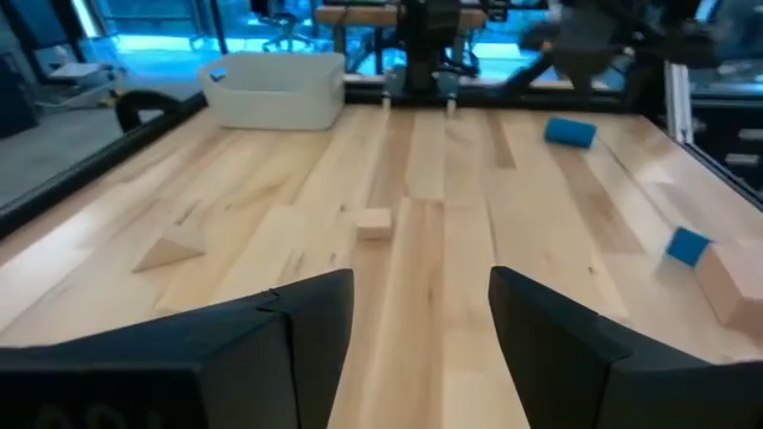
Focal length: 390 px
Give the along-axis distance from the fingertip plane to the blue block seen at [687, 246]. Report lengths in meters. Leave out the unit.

0.198

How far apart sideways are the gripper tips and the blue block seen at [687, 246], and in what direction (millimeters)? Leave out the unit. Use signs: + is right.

+242

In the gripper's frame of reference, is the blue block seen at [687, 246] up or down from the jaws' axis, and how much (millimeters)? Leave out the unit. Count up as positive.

-75

